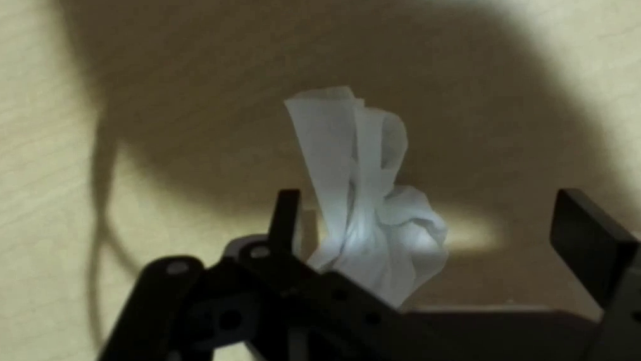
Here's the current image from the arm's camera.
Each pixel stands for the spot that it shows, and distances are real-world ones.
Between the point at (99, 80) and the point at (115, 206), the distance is 2.3 inches.
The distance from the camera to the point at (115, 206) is 8.6 inches.
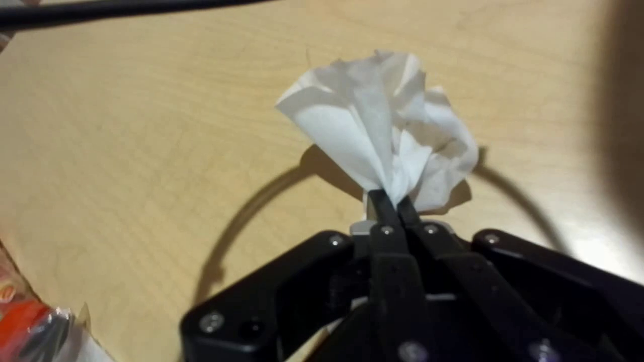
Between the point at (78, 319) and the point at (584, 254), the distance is 11.1 inches.
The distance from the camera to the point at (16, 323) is 9.0 inches.
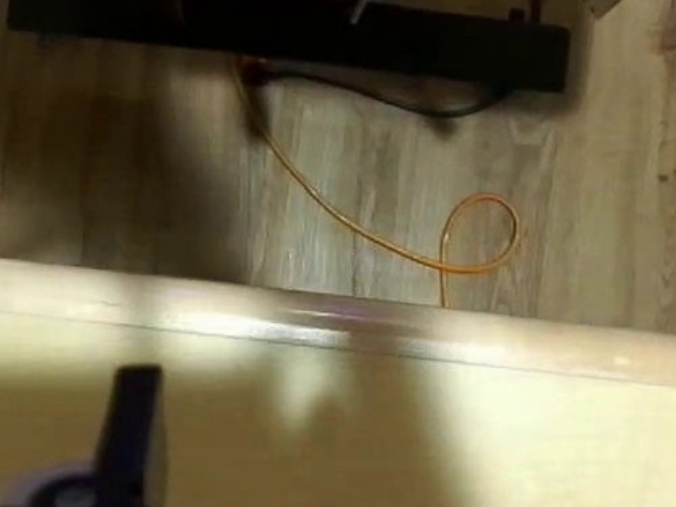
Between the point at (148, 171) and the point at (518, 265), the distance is 19.4 inches.
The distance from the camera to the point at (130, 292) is 18.7 inches.
